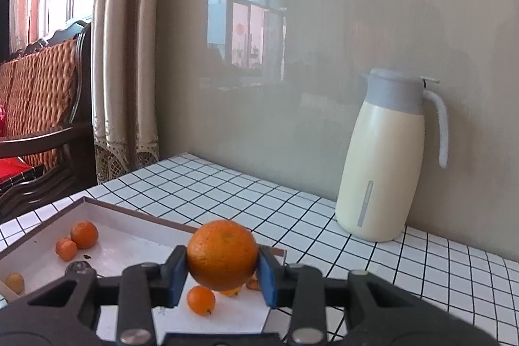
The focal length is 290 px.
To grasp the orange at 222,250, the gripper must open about 0.031 meters.
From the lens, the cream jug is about 0.386 meters away.
